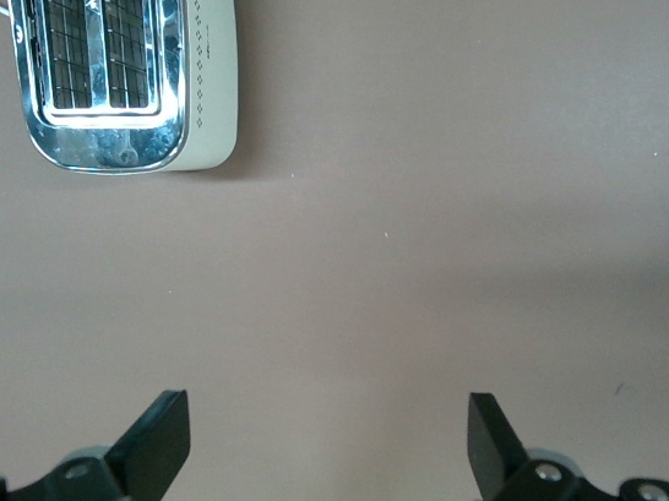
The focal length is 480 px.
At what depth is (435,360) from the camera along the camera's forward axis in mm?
628

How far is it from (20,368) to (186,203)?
13.45 inches

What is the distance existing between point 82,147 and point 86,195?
21.8 centimetres

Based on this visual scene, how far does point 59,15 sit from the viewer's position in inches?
17.39

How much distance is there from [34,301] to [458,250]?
0.574 meters

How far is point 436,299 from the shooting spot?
61.3cm

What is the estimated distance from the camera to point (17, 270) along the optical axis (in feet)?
2.159

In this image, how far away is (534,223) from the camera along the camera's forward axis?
0.584 m

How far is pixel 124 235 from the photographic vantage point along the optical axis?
0.636m

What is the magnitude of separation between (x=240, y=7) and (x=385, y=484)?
0.656 metres

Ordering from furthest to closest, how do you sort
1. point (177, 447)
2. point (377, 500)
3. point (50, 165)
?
point (377, 500)
point (50, 165)
point (177, 447)

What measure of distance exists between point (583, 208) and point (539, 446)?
32.8 centimetres

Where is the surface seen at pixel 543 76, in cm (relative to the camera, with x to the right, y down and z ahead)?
(25.1, -20.9, 55.2)

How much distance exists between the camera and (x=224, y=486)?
2.266 ft

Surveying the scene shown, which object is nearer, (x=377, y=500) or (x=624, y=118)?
(x=624, y=118)

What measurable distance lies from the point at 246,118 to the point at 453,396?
1.485 feet

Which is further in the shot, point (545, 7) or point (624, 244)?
point (624, 244)

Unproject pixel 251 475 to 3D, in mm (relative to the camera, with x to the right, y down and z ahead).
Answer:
(-117, 320, 683)

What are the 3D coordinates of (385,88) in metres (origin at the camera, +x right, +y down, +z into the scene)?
(0.062, -0.197, 0.571)

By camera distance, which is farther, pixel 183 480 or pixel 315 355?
pixel 183 480

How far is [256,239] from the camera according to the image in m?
0.620

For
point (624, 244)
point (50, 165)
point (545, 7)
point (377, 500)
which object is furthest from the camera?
point (377, 500)

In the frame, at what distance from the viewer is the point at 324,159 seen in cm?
59.3
